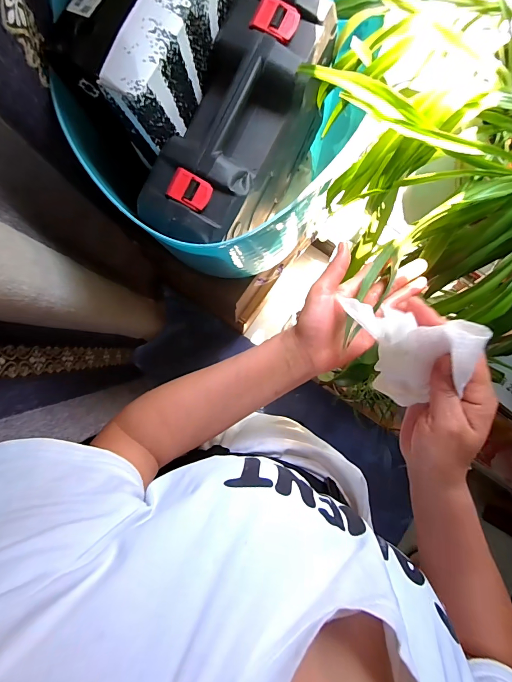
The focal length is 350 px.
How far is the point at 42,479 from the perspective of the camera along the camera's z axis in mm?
237

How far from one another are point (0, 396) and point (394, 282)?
0.56 m

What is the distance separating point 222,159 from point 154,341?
0.93 metres

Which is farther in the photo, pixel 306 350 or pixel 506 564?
pixel 506 564

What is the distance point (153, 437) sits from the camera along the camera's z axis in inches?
12.98

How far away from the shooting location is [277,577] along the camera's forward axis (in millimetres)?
206

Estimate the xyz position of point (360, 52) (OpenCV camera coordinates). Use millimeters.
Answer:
(123, -340, 415)

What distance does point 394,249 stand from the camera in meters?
0.35

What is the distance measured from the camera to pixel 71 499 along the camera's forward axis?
8.99 inches

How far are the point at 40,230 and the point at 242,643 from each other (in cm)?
57.0

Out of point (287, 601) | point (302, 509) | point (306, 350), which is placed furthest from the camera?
point (306, 350)

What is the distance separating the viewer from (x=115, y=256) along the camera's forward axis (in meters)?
0.74

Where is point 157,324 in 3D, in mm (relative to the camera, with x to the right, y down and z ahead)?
(-338, -57, 1210)

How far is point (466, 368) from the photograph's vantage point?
255 mm

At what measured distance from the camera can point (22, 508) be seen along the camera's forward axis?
21.3 centimetres

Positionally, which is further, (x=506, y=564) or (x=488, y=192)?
(x=506, y=564)

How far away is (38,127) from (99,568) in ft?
1.51

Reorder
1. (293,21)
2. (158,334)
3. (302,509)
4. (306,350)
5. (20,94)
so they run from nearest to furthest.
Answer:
1. (302,509)
2. (306,350)
3. (20,94)
4. (293,21)
5. (158,334)

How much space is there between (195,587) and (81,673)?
0.06 meters

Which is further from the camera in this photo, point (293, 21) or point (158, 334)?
point (158, 334)

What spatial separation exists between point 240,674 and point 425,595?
15.9 cm

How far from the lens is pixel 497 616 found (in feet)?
0.98

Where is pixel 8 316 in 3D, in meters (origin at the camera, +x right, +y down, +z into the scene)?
(-0.290, -0.029, 0.414)
